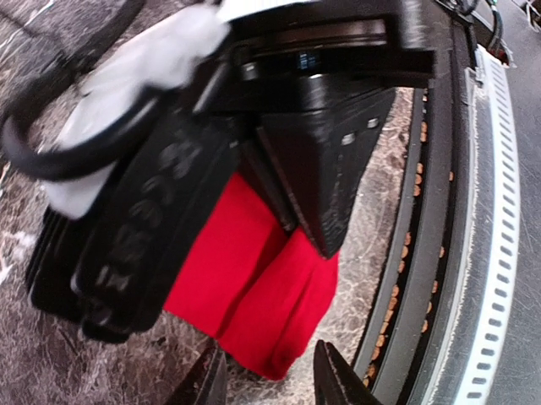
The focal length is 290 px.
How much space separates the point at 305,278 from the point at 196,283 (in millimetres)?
51

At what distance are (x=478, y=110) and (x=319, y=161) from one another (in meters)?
0.221

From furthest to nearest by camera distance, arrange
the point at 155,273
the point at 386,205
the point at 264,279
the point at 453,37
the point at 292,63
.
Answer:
the point at 453,37 → the point at 386,205 → the point at 264,279 → the point at 292,63 → the point at 155,273

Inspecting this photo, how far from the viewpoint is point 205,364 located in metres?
0.074

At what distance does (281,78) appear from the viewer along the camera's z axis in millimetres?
67

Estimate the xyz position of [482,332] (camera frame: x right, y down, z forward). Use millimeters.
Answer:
(149, 88, 146)

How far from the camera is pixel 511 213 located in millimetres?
175

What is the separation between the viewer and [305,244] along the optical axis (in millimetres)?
121

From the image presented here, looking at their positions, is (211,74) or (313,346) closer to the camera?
(211,74)

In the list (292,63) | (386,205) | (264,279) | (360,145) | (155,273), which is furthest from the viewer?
(386,205)

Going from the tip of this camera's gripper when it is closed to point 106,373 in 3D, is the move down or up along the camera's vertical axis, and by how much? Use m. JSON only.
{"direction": "down", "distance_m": 0.035}

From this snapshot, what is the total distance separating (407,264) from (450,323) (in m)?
0.051

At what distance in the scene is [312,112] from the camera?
2.66 inches

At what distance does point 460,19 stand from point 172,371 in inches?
16.67

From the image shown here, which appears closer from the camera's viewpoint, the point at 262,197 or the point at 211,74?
the point at 211,74

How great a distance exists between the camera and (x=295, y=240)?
0.399 feet

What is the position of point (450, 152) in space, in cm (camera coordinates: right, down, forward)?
(13.8, -3.8, 18.2)

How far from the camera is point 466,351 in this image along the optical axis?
14.1cm

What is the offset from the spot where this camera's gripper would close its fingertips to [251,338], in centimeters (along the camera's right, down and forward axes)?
(-0.7, 0.4, 2.1)

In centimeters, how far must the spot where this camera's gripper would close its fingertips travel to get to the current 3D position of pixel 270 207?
5.7

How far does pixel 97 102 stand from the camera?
0.039 meters

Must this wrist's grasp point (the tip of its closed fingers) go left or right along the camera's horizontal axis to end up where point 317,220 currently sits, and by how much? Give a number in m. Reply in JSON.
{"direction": "right", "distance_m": 0.017}

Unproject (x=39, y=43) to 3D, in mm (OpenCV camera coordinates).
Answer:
(-180, -129, 159)

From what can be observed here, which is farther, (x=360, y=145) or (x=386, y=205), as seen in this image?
(x=386, y=205)

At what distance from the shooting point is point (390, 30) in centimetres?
4.7

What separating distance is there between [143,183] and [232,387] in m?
0.124

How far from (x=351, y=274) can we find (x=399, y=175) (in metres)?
0.071
